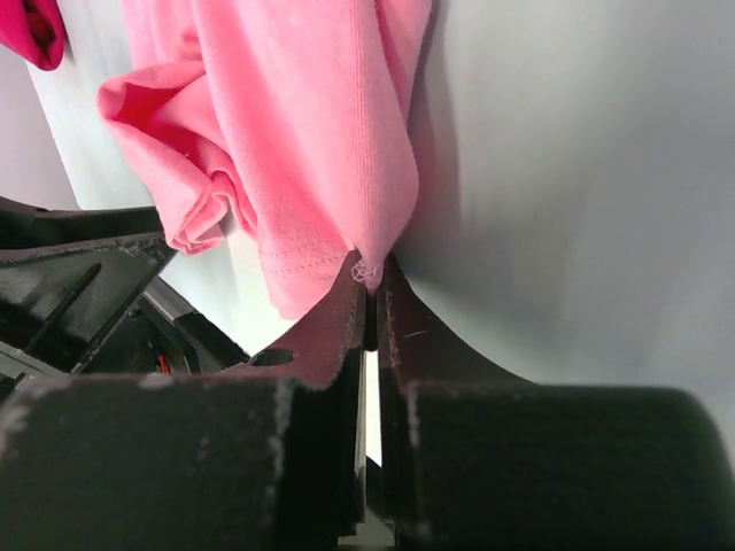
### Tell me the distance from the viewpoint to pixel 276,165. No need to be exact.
18 cm

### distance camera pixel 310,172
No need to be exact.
17 cm

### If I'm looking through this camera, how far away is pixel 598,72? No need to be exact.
10 cm

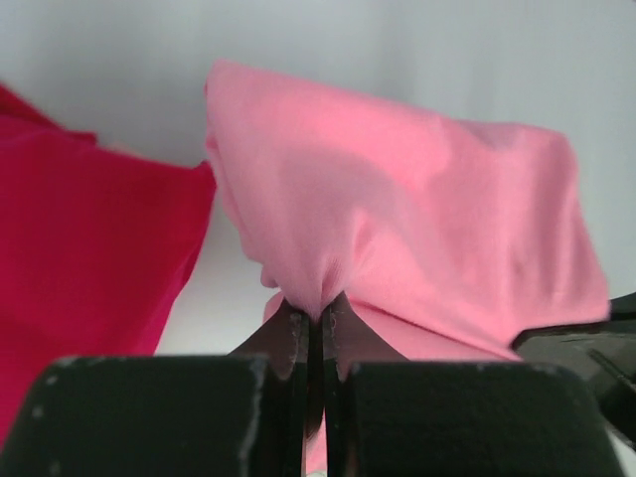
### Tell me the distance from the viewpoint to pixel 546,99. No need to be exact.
46 cm

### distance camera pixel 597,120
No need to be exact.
50 cm

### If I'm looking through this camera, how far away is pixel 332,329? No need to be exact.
9 cm

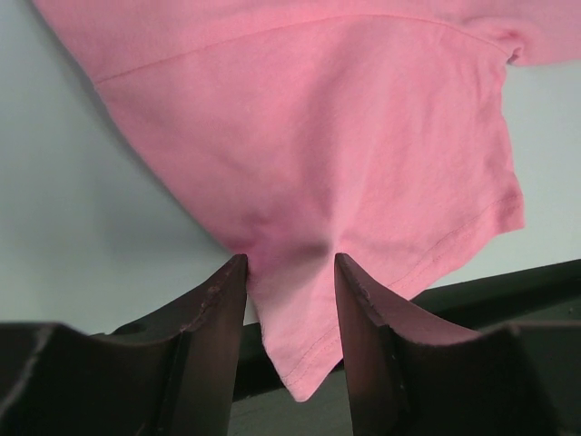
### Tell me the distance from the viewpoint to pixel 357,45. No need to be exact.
16 cm

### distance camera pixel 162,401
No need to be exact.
6 cm

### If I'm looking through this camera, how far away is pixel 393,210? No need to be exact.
19 cm

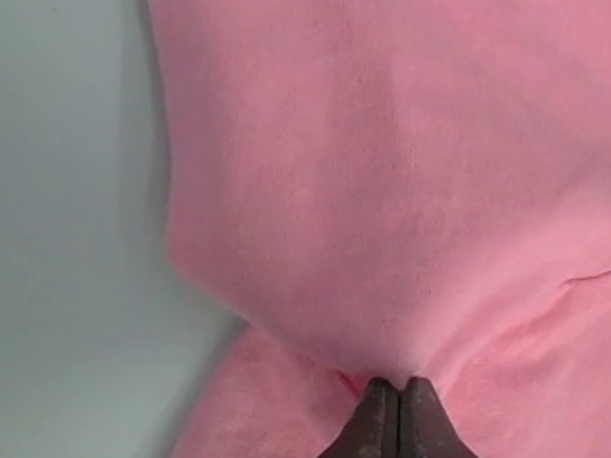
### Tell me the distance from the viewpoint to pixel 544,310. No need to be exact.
19 cm

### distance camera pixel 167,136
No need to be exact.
16 cm

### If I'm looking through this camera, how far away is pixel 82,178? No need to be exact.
15 cm

